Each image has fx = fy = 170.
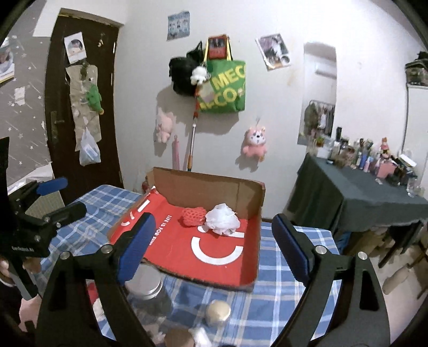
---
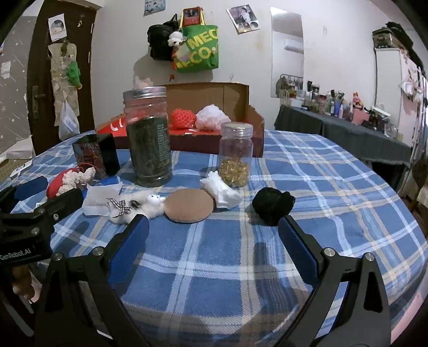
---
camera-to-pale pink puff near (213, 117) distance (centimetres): 42.8
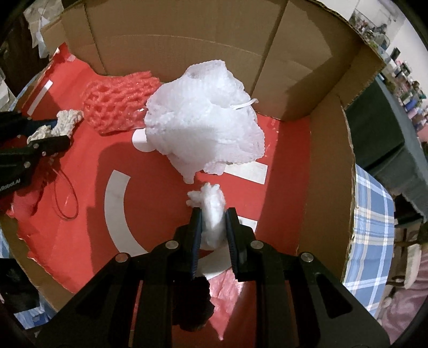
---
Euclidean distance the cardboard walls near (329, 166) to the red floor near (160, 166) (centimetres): 14.1
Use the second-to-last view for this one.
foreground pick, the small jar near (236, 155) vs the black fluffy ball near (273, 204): black fluffy ball
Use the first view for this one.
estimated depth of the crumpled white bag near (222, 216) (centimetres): 43.4
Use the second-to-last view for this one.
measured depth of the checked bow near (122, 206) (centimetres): 15.4
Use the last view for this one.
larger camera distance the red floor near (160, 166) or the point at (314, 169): red floor near (160, 166)
